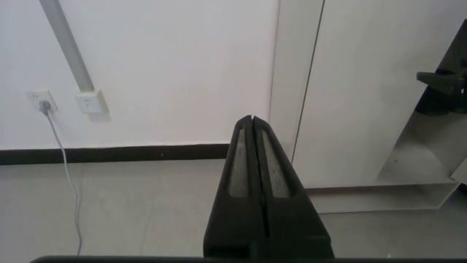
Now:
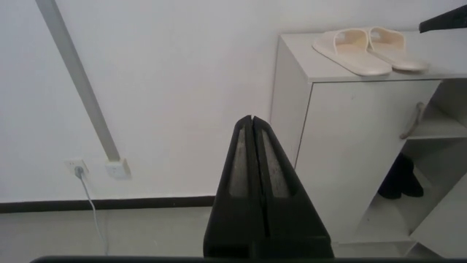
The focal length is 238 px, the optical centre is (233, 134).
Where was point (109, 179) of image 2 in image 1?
[82, 120]
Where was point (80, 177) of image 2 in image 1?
[47, 114]
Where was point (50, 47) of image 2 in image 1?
out of view
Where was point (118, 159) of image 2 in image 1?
[92, 89]
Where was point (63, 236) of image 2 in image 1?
[27, 192]
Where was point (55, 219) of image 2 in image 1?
[20, 174]
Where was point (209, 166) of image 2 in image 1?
[202, 102]
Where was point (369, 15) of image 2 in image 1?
out of view
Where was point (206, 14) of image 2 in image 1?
out of view
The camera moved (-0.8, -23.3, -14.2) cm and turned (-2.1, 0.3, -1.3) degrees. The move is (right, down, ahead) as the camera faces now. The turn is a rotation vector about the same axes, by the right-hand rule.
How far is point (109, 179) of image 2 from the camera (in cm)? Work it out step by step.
Match in image 1: (82, 120)
Lens distortion: small
With the camera's turn undone = (82, 120) rotated by (2.1, -0.3, 1.3) degrees = (80, 108)
Disparity in y = 108 - 179 = -71 px
Pixels from centre = 108 - 134 = -26 px
Depth = (focal length * move down - pixels from centre * move ahead) / disparity = (238 * (-23.3) - (-26) * (-14.2)) / (-71) = (-5545.4 - 369.2) / (-71) = -5914.6 / (-71) = 83.3 cm
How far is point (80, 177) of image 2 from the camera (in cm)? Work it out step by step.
Match in image 1: (47, 114)
Lens distortion: small
With the camera's turn undone = (47, 114) rotated by (2.1, -0.3, 1.3) degrees = (45, 101)
Disparity in y = 101 - 177 = -76 px
Pixels from centre = 101 - 134 = -33 px
Depth = (focal length * move down - pixels from centre * move ahead) / disparity = (238 * (-23.3) - (-33) * (-14.2)) / (-76) = (-5545.4 - 468.6) / (-76) = -6014 / (-76) = 79.1 cm
